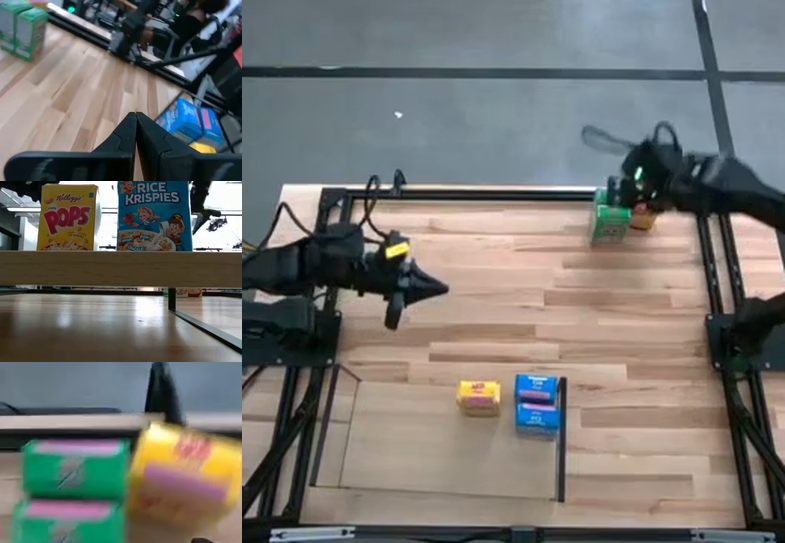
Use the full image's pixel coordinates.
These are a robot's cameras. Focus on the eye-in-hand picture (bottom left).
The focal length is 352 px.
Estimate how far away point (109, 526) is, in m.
0.227
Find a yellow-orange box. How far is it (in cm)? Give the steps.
Pixel: (189, 472)
Edges: (131, 465), (240, 491)
Apparent size = √((240 - 131)² + (491 - 465)²) = 112 px
True size ≈ 7.2 cm
Depth = focal length · true size / apparent size = 352 · 7.2 / 112 = 22.6 cm
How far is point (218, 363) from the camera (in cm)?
133.2
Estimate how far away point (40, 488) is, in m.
0.243
